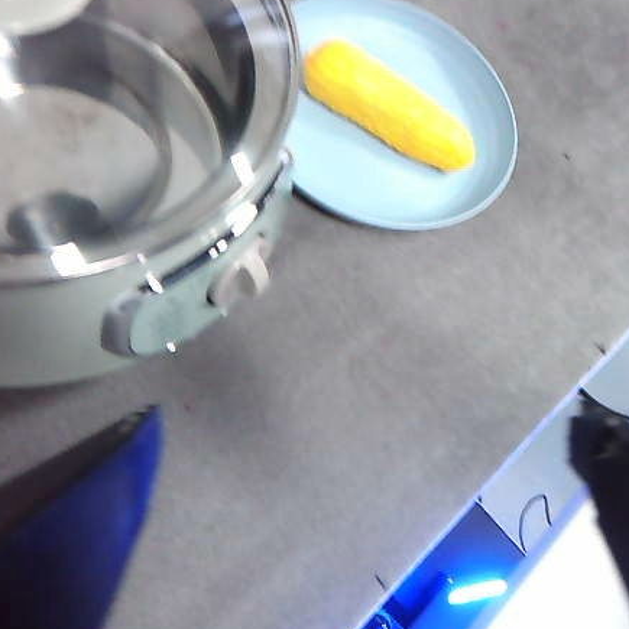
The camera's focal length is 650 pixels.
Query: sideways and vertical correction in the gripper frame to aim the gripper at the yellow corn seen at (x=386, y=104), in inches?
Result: 0.5 to the right, then 1.3 up
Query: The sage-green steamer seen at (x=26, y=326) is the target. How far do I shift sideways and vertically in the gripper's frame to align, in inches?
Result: 5.2 to the left, then 1.2 down
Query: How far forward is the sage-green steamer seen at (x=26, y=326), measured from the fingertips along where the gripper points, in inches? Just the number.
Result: 5.0
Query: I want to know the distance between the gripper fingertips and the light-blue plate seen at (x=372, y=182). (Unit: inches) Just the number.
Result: 13.5
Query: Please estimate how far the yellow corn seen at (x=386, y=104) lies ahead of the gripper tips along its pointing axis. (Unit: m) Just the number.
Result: 0.352
